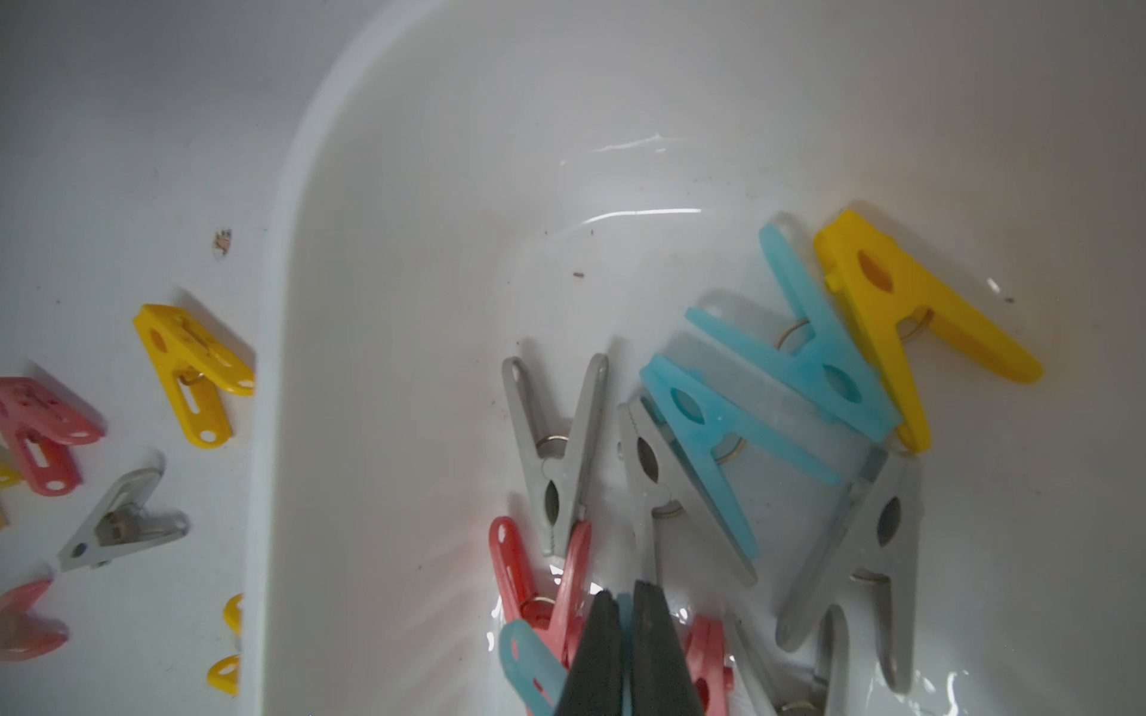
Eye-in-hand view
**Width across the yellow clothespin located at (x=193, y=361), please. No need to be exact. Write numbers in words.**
Three centimetres.

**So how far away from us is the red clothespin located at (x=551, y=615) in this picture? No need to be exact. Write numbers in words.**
Eleven centimetres.

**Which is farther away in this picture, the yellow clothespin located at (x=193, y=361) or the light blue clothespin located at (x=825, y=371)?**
The yellow clothespin.

